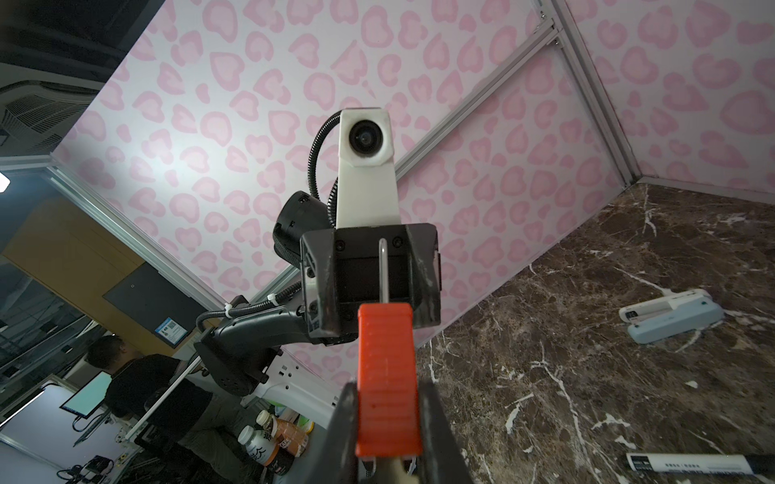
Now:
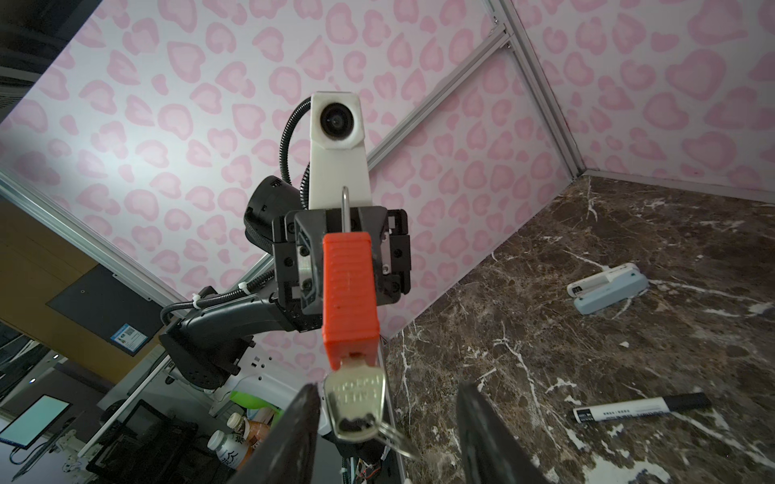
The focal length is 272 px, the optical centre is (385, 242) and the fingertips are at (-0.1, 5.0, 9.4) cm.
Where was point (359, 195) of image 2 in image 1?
[387, 211]
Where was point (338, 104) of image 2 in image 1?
[367, 121]
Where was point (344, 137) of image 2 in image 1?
[373, 154]
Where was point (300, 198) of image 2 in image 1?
[328, 214]
